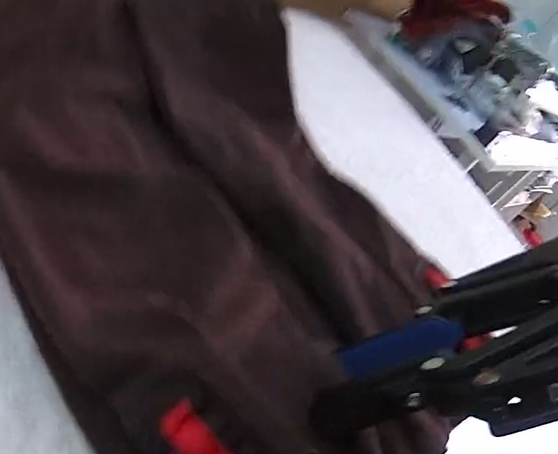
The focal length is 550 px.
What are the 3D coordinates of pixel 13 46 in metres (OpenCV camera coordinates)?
(-0.125, -0.093, 0.235)

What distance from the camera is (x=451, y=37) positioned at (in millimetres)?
681

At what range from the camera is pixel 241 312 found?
0.205 m

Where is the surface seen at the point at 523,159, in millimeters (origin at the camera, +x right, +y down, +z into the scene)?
(337, -105, 708)

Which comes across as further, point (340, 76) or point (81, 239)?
point (340, 76)

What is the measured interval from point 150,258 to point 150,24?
0.508ft

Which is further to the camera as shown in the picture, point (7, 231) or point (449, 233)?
point (449, 233)

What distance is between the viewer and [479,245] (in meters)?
0.446

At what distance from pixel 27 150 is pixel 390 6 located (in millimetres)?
663

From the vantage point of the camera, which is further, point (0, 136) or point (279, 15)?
point (279, 15)

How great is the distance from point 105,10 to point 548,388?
0.895 ft

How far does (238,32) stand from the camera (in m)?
0.324

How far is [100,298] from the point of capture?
0.598 ft

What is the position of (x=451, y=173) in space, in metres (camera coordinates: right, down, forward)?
(0.164, -0.056, 0.511)

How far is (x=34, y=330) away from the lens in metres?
0.176

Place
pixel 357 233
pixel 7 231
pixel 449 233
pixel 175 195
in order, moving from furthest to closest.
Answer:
pixel 449 233 > pixel 357 233 > pixel 175 195 > pixel 7 231

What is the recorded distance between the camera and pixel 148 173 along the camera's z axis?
0.231m

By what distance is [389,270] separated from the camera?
0.929 ft

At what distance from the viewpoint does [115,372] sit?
16.0 centimetres

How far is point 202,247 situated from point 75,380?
7.6 cm

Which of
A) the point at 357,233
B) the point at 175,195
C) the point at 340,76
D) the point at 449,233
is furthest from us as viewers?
the point at 340,76

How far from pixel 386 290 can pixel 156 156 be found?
132mm

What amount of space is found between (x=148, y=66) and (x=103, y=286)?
0.480 ft
